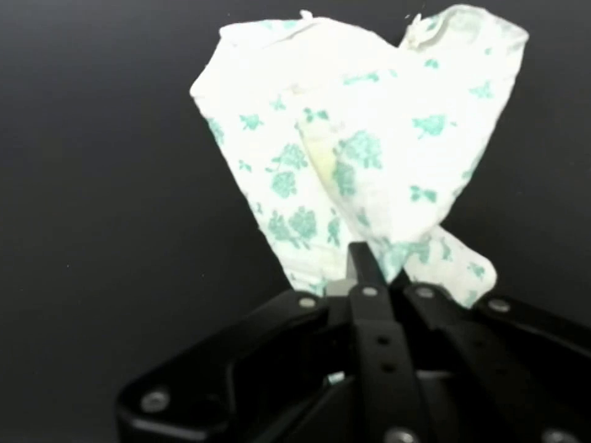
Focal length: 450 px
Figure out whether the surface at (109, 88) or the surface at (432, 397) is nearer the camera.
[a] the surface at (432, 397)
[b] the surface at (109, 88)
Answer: a
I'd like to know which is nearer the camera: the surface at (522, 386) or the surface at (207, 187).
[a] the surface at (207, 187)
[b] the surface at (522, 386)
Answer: b
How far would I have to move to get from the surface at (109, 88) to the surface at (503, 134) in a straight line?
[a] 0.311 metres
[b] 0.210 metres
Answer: b
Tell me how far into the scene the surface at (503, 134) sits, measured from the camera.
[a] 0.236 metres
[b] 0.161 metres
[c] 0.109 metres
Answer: a
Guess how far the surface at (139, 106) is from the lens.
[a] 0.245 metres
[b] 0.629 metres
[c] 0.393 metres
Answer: a
